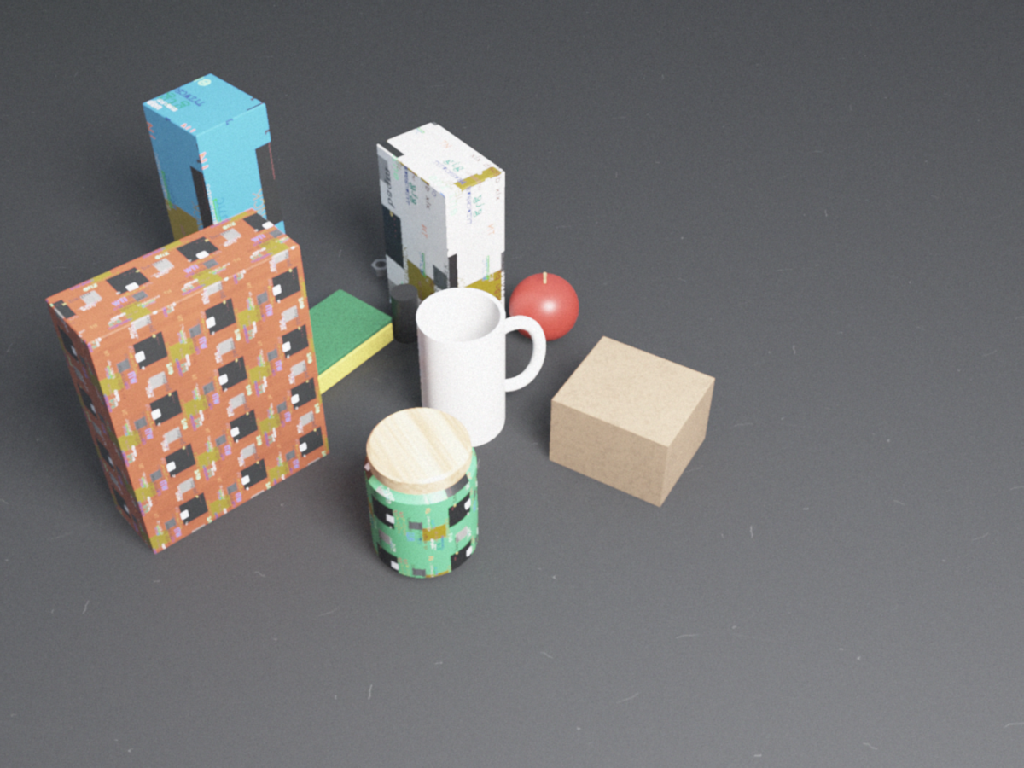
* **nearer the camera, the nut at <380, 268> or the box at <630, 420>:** the box
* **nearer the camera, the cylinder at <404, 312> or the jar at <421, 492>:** the jar
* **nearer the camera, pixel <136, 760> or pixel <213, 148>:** pixel <136, 760>
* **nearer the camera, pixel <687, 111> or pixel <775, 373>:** pixel <775, 373>
